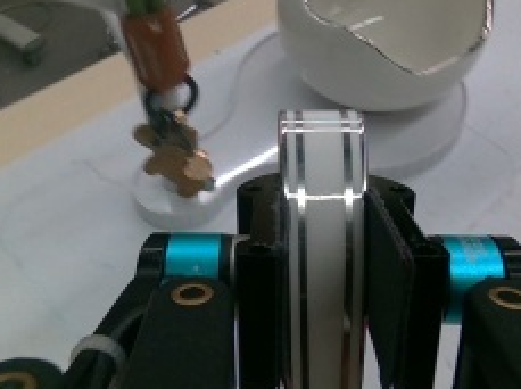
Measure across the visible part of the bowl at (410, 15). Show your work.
Real size ≈ 13.4 cm
Edge pixels: (278, 15), (492, 15)
Size in pixels = 492 − 278 = 214 px
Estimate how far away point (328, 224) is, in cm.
9.2
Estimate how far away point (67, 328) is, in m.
0.26
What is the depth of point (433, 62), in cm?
33.6
